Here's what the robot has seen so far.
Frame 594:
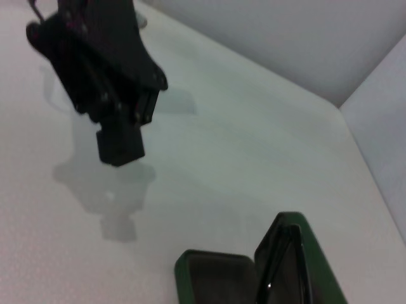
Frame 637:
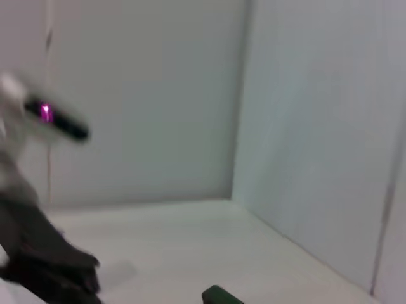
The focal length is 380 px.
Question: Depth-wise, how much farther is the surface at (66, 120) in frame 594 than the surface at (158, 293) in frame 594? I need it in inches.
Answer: 3 in

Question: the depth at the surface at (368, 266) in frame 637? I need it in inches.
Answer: 23 in

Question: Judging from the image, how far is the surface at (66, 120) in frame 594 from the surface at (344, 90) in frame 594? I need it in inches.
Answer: 24 in

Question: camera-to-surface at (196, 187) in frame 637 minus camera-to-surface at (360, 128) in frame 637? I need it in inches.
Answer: 11 in

